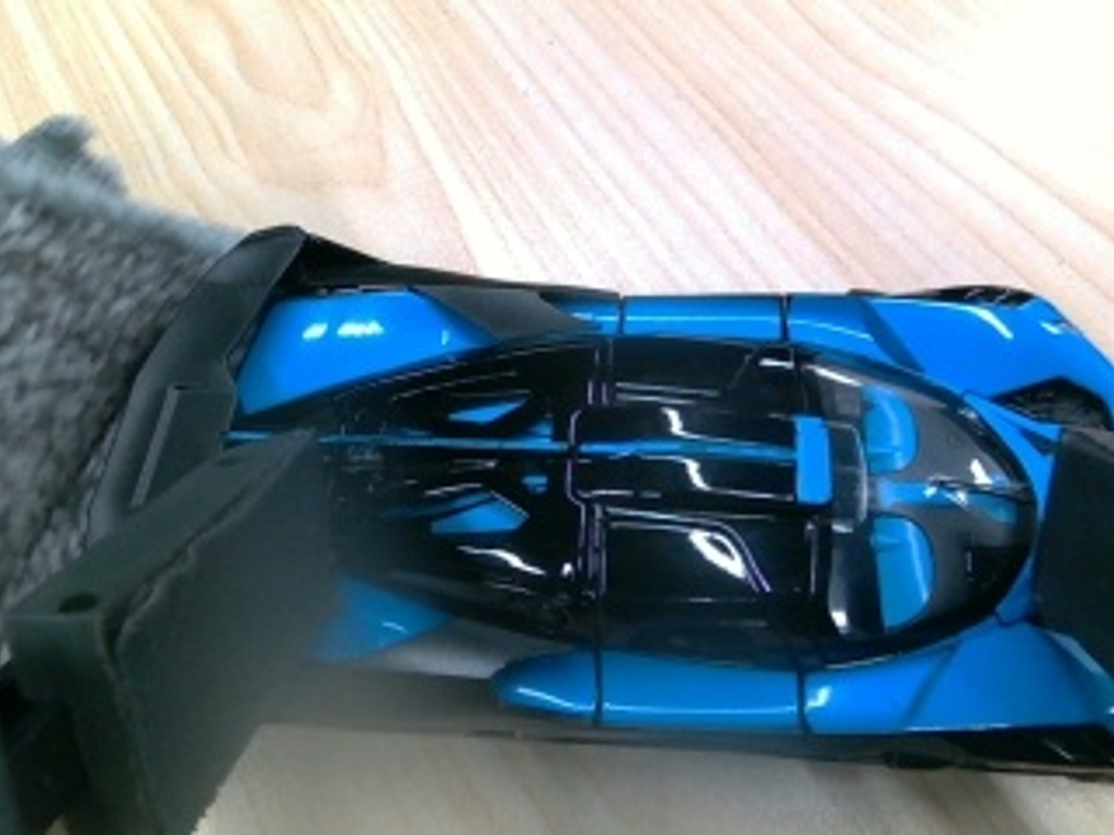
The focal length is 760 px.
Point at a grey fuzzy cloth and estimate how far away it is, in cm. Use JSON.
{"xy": [40, 273], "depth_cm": 9.8}
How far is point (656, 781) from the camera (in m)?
0.108
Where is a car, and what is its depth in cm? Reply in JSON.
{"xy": [691, 509], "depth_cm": 9.1}
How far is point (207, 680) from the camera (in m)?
0.061
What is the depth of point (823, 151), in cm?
16.1
